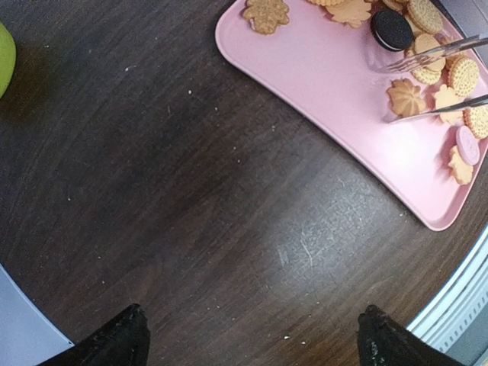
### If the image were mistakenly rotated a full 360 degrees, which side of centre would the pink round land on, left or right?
right

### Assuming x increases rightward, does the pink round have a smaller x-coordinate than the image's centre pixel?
no

